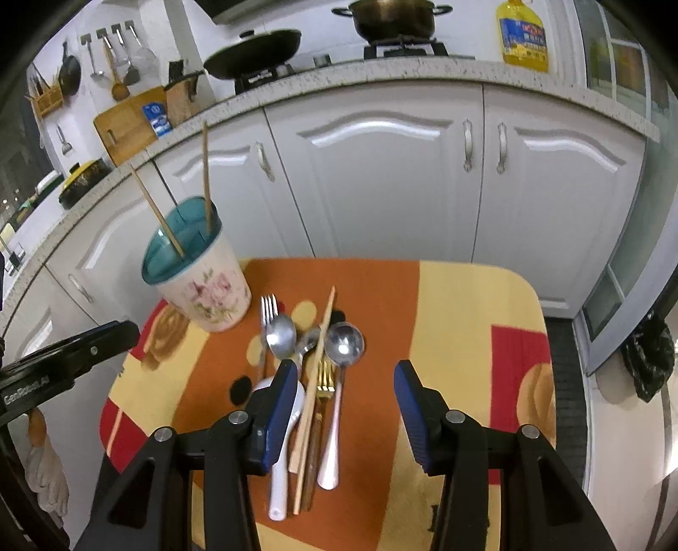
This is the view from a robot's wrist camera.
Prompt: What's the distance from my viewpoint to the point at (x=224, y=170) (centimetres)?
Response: 57.8 centimetres

